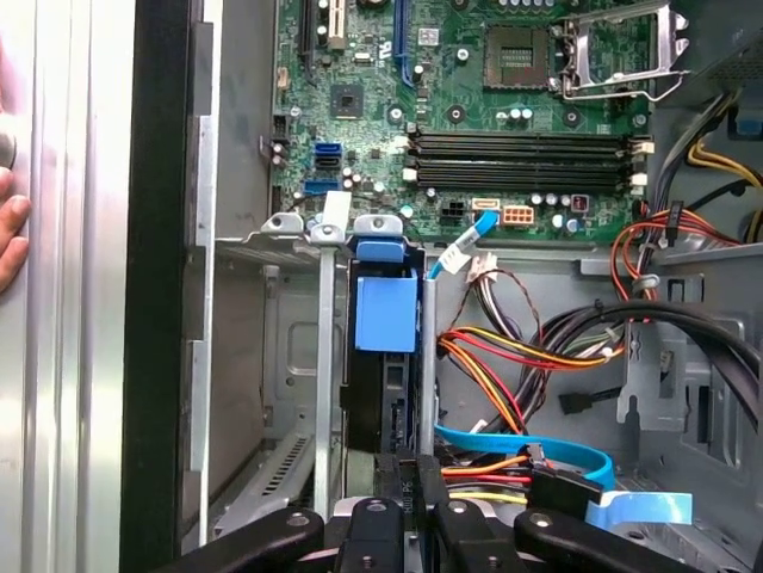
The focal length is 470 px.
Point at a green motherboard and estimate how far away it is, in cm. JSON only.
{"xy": [454, 90], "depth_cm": 30.7}
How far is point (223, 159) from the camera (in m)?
0.24
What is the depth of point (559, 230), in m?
0.31
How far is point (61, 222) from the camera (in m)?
0.33
